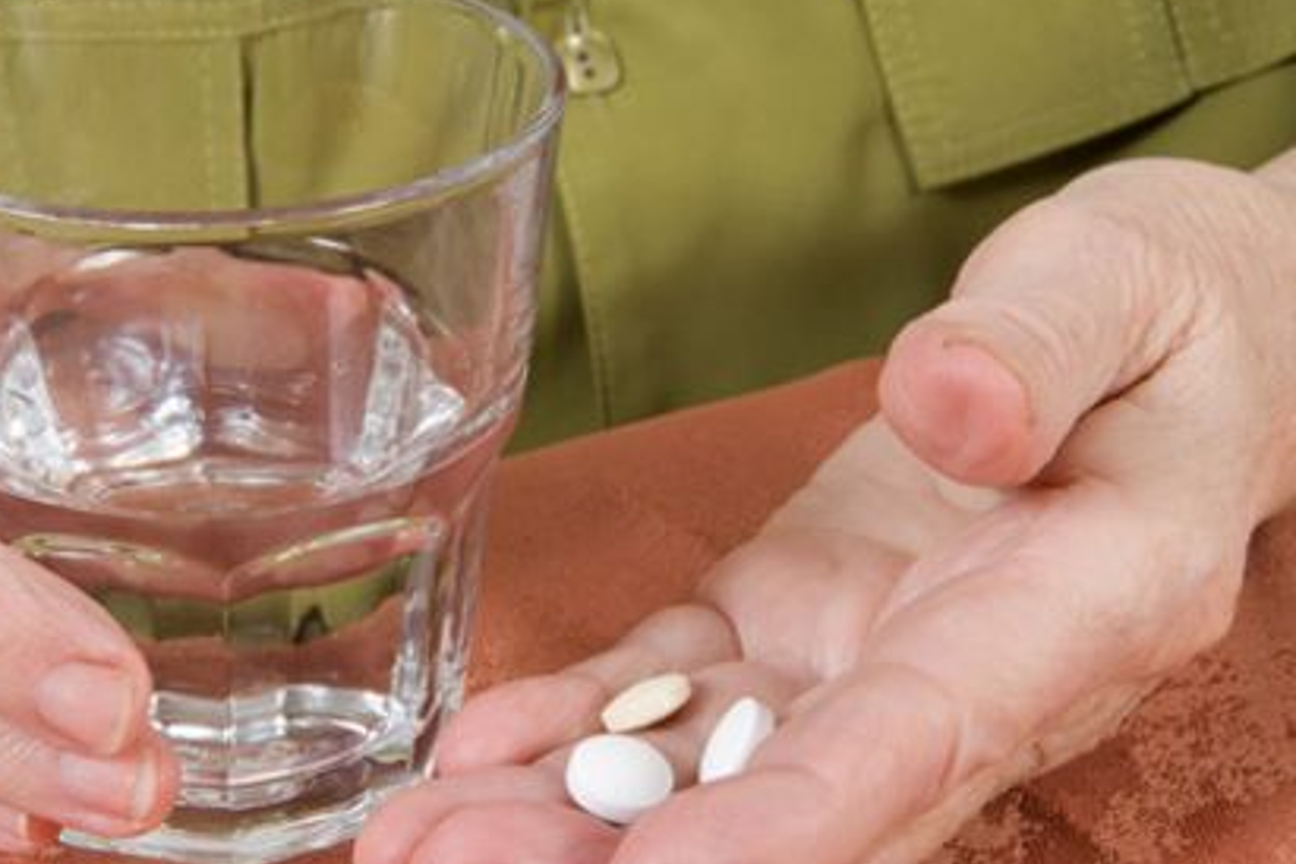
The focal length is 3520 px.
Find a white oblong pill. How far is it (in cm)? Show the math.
Pixel: (619, 777)
Opposite edges: (569, 770), (670, 786)
Size in pixels = sqrt((670 - 569)^2 + (786 - 770)^2) = 102 px
True size: about 1.2 cm
Distance = focal length * true size / size in pixels = 3520 * 1.2 / 102 = 41.4 cm
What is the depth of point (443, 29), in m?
0.45
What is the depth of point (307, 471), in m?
0.44
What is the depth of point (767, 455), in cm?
53.7
